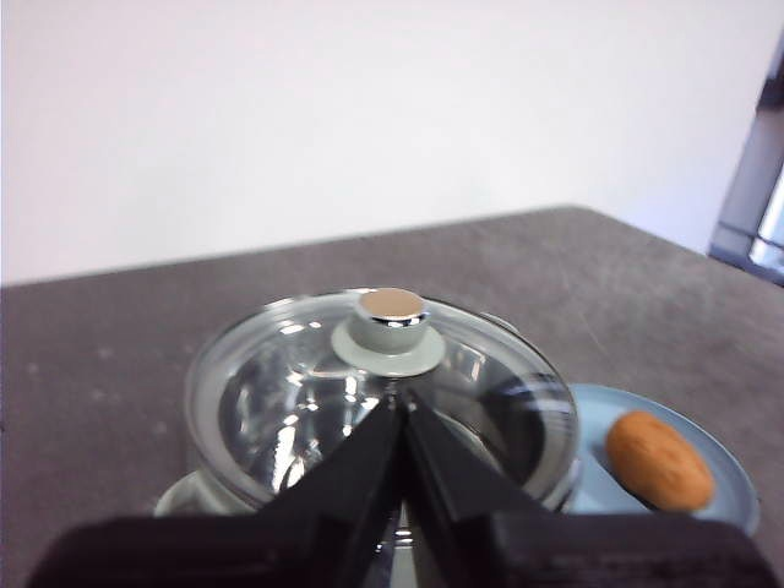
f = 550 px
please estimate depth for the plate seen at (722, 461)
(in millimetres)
496 mm

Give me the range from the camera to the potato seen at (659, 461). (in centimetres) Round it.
44 cm

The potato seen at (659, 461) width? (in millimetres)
61 mm

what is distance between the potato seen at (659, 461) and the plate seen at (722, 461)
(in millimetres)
97 mm

